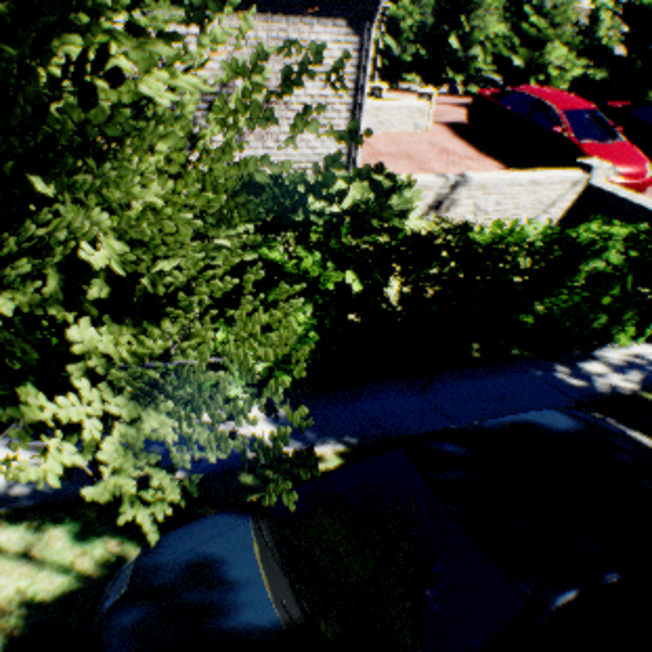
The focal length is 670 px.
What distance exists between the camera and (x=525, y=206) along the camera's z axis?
43.7 feet

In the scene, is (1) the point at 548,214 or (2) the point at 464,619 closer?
(2) the point at 464,619

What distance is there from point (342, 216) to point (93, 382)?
1506mm

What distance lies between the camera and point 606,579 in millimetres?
3785

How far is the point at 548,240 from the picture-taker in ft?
28.8

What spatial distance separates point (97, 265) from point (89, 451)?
0.93 metres

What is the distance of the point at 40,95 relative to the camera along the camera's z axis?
2.48 metres

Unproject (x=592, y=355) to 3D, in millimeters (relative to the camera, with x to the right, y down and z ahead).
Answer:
(3611, 368, 9756)

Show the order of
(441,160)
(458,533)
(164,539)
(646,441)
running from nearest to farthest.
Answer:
(458,533), (164,539), (646,441), (441,160)

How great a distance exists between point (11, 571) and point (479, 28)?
112 feet

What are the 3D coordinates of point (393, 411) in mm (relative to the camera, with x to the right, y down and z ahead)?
(723, 951, 7813)

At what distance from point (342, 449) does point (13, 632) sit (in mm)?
3476

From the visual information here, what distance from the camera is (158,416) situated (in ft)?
11.0

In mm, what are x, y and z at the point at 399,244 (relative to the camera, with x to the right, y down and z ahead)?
(837, -989, 8044)

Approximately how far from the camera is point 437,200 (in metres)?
12.3

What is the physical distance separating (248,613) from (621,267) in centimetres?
699

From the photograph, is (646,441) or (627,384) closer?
(646,441)

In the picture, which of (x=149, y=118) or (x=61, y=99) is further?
(x=149, y=118)

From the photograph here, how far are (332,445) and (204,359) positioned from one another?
422cm

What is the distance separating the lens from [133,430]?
10.5 feet

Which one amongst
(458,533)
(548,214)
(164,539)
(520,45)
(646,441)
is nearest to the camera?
(458,533)

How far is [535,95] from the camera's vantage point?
16571 mm

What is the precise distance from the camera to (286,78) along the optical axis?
11.0 feet
